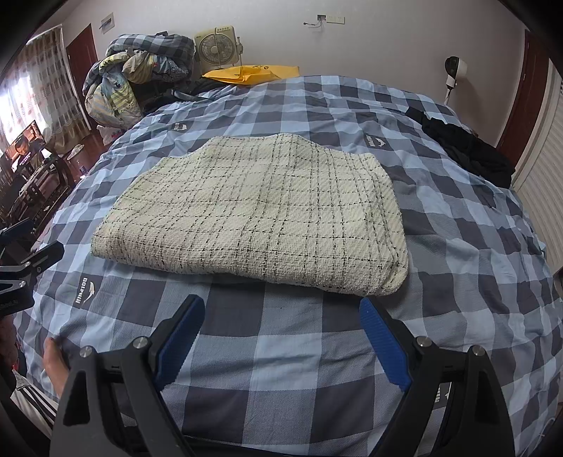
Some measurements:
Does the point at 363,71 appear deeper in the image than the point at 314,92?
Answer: yes
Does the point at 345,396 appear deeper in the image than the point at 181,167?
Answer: no
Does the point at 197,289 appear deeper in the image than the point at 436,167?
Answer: no
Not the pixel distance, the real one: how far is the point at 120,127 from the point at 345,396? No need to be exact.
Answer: 1819 millimetres
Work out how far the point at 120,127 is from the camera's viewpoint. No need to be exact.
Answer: 1074 millimetres
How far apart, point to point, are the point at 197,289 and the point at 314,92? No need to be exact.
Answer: 778 millimetres
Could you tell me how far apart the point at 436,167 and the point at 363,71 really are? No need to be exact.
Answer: 1696 millimetres
